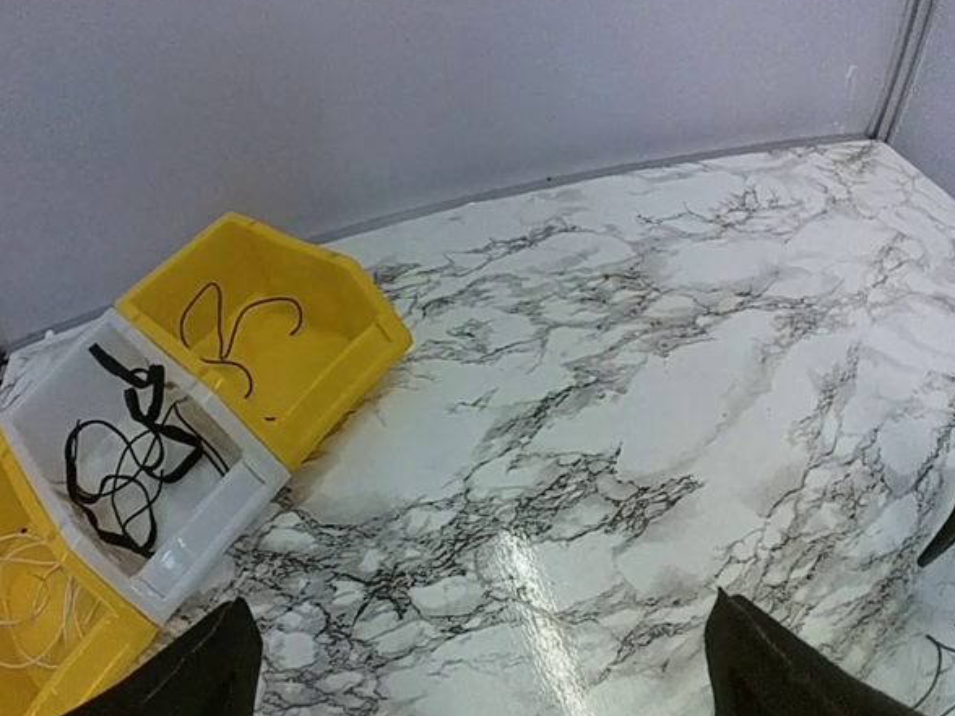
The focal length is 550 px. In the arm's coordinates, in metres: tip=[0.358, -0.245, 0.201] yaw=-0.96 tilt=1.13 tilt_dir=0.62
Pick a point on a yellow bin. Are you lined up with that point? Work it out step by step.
Yellow bin: pixel (275, 319)
Where the gripper would land if it went straight down: (499, 704)
Offset right in the image ≈ -0.167 m
Offset up in the image ≈ 0.271 m
Image right, in the arm's axes = (cos(yaw), sin(yaw)) = (cos(-0.96), sin(-0.96)) = (0.574, -0.819)
Image up, in the arm's axes = (-sin(yaw), cos(yaw)) = (0.819, 0.574)
Move = offset right · image right + offset up · image up = -0.167 · (0.574, -0.819) + 0.271 · (0.819, 0.574) = (0.126, 0.292) m
Goal = tip + move = (0.358, -0.245) + (0.126, 0.292) = (0.484, 0.047) m
Distance to move = √(0.126² + 0.292²) = 0.318 m
Lined up (within 0.02 m)? 0.318 ≥ 0.02, so no
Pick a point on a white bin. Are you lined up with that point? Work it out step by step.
White bin: pixel (202, 512)
Where the gripper would land if it went straight down: (499, 704)
Offset right in the image ≈ -0.159 m
Offset up in the image ≈ 0.090 m
Image right, in the arm's axes = (cos(yaw), sin(yaw)) = (cos(-0.96), sin(-0.96)) = (0.574, -0.819)
Image up, in the arm's axes = (-sin(yaw), cos(yaw)) = (0.819, 0.574)
Move = offset right · image right + offset up · image up = -0.159 · (0.574, -0.819) + 0.090 · (0.819, 0.574) = (-0.018, 0.182) m
Goal = tip + move = (0.358, -0.245) + (-0.018, 0.182) = (0.340, -0.063) m
Distance to move = √((-0.018)² + 0.182²) = 0.183 m
Lined up (within 0.02 m)? 0.183 ≥ 0.02, so no
